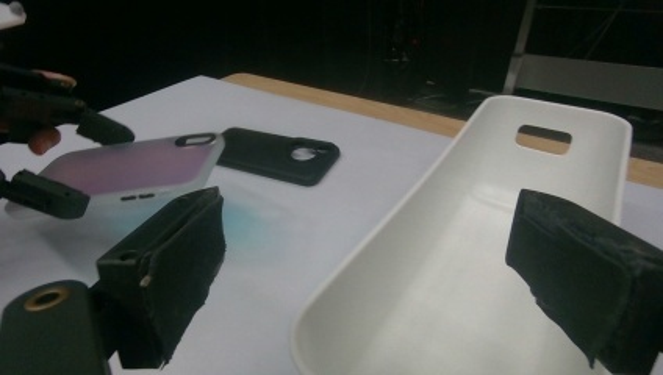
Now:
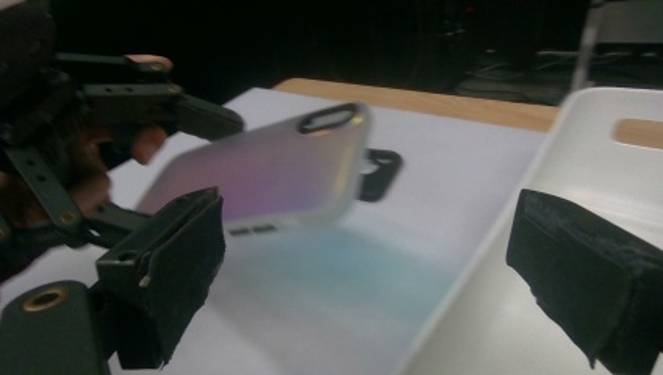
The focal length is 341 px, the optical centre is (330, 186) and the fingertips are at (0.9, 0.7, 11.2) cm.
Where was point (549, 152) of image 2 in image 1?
[457, 145]
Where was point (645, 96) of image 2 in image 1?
[539, 105]
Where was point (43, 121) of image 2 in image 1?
out of view
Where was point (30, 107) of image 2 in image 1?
out of view
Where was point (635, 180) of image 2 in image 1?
[530, 179]
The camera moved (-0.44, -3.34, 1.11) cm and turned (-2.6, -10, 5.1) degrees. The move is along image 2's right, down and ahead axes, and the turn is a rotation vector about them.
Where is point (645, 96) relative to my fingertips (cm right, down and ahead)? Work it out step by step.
Match in image 1: (539, 105)
Lens distortion: small
Without the rotation = (539, 105) rotated by (2.6, 10, -5.1) degrees = (625, 52)
Disparity in y = 52 − 96 = -44 px
Pixels from centre = 52 − 186 = -134 px
Depth = (focal length × move down − pixels from centre × move ahead) / disparity = (341 × (-3.34) − (-134) × 1.11) / (-44) = (-1138.94 − (-148.74)) / (-44) = -990.2 / (-44) = 22.5 cm
Right of the camera = (x − centre x) × depth / focal length = (645 − 330) × 22.5 / 341 = 20.8 cm
Down from the camera = (y − centre y) × depth / focal length = (96 − 186) × 22.5 / 341 = -5.9 cm
From the fingertips = (right, down, depth) − fingertips = (20.8, -5.9, 22.5) − (0.9, 0.7, 11.2) = (19.9, -6.6, 11.3) cm
Would the fingertips close on that exact spot? no
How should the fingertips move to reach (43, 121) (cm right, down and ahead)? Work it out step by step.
Match in image 1: out of view, so can't triangulate
Depth by eye ≈ 16.0 cm
Right of the camera ≈ -13.7 cm
Down from the camera ≈ -3.1 cm
From the fingertips = (right, down, depth) − fingertips = (-13.7, -3.1, 16.0) − (0.9, 0.7, 11.2) = (-14.6, -3.8, 4.8) cm
Would the fingertips close on that exact spot? no
